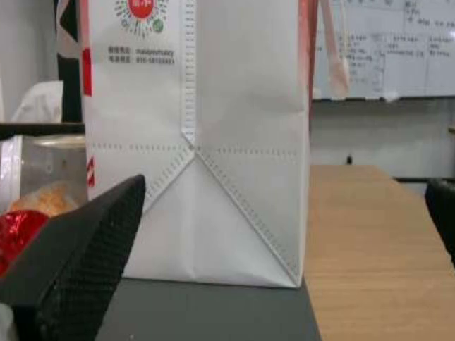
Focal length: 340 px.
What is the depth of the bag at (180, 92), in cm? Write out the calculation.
Actual size ≈ 19.9 cm
Edge pixels: (83, 86), (309, 102)
Apparent size = sqrt((309 - 83)^2 + (102 - 86)^2) = 227 px
Depth = focal length * actual size / apparent size = 340 * 19.9 / 227 = 29.8 cm
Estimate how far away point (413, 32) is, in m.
2.496
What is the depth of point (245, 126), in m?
0.298
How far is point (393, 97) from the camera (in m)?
2.566
